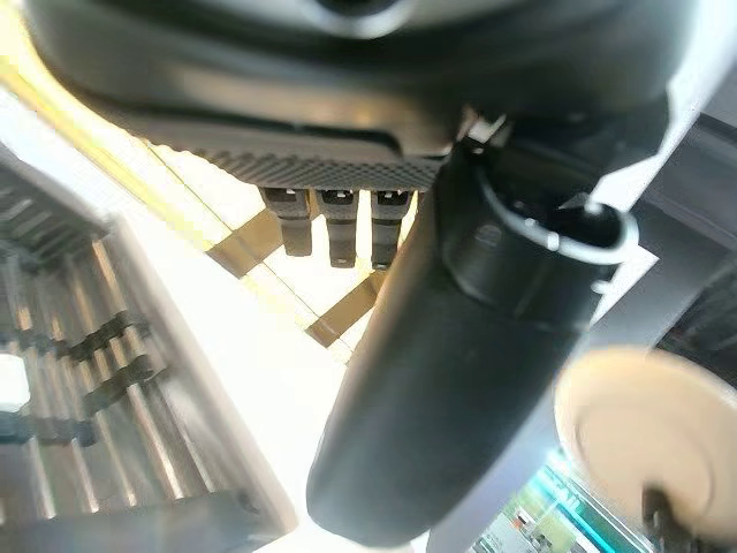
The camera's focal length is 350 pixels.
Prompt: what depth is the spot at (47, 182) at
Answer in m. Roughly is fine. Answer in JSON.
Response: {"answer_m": 0.36}

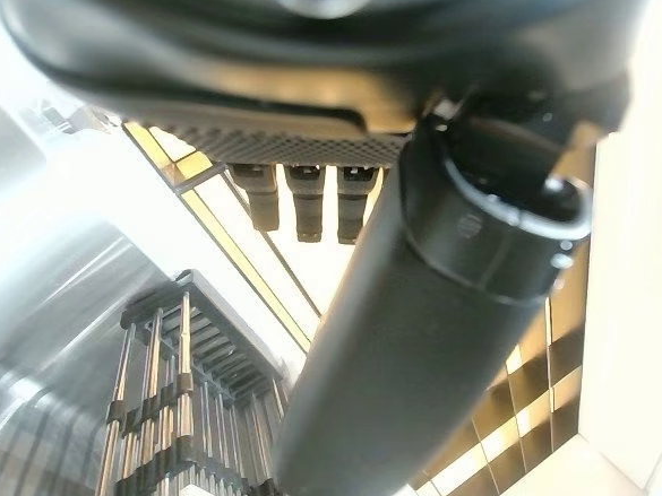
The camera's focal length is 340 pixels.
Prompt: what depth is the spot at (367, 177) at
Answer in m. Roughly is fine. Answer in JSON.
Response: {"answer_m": 0.12}

